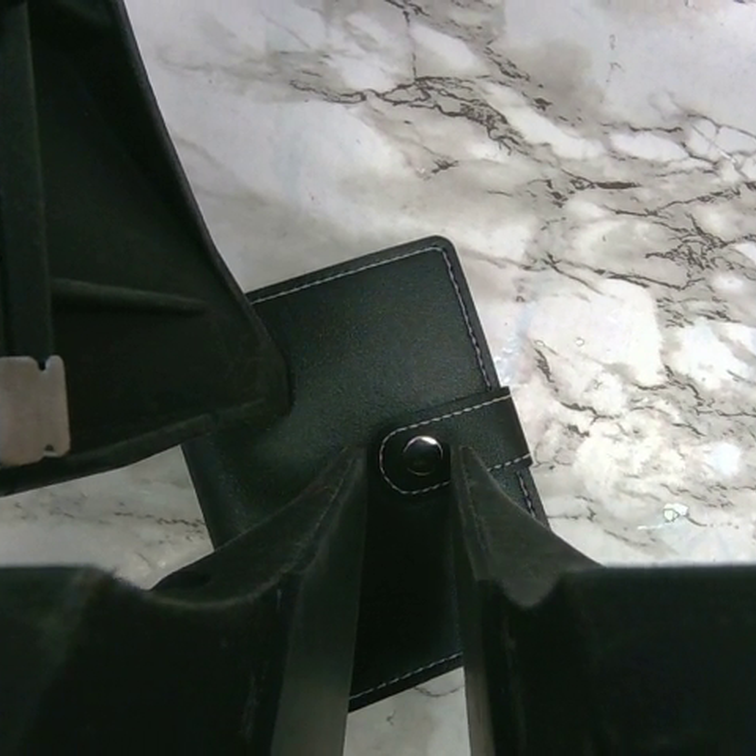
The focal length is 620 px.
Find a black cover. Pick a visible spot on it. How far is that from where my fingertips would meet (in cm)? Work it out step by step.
Where the fingertips would meet: pixel (408, 463), depth ≈ 14.9 cm
Black cover: pixel (378, 334), depth ≈ 15.8 cm
Forward = object depth - fingertip depth = 15.8 - 14.9 = 0.9 cm
Right of the fingertips ≈ -0.8 cm
Down from the fingertips ≈ -3.2 cm
Straight-line distance = √(forward² + right² + down²) = √(0.9² + (-0.8)² + (-3.2)²) = 3.4 cm
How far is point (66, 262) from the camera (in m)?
0.088
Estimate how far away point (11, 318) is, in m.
0.066
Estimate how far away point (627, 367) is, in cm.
18.1
